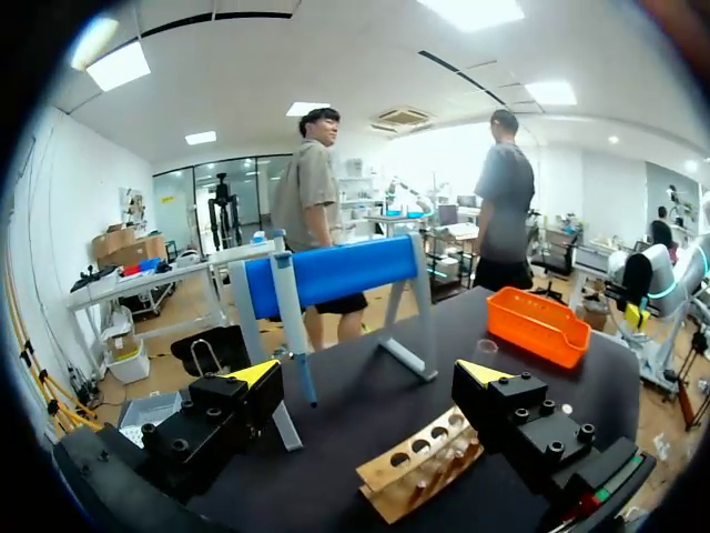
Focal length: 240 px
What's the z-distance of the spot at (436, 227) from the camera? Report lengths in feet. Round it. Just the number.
7
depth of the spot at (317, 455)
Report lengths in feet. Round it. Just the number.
1
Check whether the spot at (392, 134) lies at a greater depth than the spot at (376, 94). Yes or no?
Yes
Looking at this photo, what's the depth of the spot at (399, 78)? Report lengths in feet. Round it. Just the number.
7
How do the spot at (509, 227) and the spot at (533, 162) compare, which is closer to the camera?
spot at (509, 227)
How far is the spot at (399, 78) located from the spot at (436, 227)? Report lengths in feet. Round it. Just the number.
6
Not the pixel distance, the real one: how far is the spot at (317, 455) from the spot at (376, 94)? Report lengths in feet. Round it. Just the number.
12
